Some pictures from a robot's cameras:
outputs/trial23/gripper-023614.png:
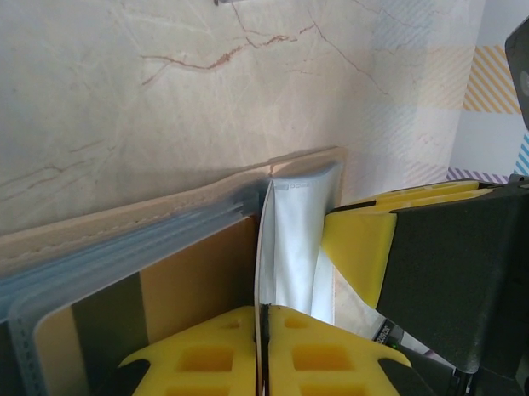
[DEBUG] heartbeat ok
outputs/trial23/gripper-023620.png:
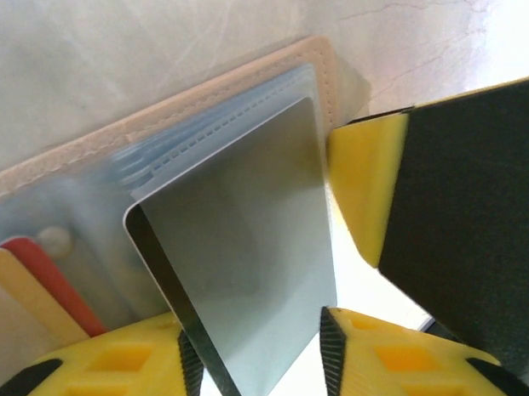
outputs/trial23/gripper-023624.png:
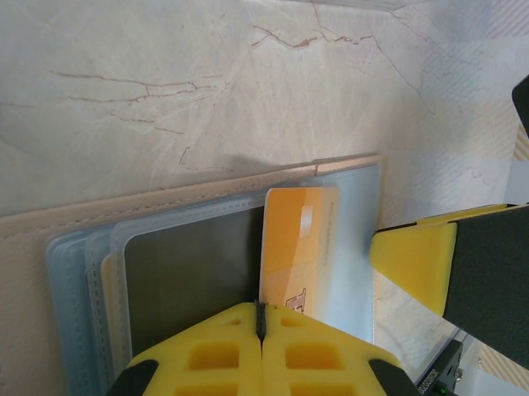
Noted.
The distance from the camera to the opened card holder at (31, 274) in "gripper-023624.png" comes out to 64 mm.
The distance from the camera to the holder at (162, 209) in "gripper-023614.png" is 78 mm.
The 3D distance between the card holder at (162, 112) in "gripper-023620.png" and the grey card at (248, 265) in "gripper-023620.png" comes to 45 mm.
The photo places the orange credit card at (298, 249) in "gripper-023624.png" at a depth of 113 mm.
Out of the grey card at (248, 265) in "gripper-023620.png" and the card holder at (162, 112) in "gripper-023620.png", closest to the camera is the card holder.
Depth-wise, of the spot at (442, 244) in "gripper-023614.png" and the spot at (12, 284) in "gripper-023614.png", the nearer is the spot at (12, 284) in "gripper-023614.png".
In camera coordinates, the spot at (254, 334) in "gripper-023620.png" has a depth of 100 mm.
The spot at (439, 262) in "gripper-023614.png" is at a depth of 105 mm.
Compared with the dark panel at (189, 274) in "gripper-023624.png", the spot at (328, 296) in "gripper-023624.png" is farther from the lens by 53 mm.
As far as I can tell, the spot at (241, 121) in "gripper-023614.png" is 93 mm from the camera.
